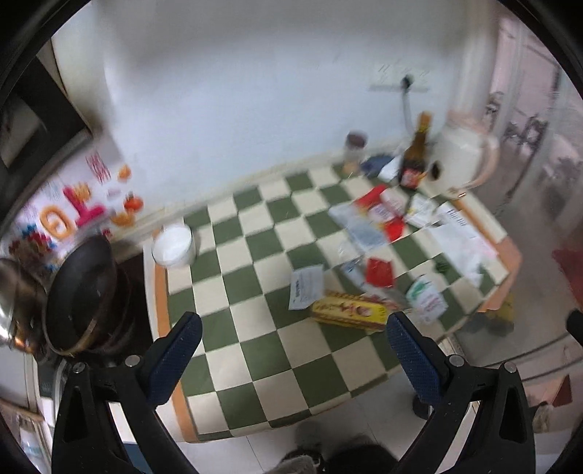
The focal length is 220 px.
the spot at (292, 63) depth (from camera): 15.5 inches
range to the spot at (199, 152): 19.2 inches
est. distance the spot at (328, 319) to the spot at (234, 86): 21.1 inches
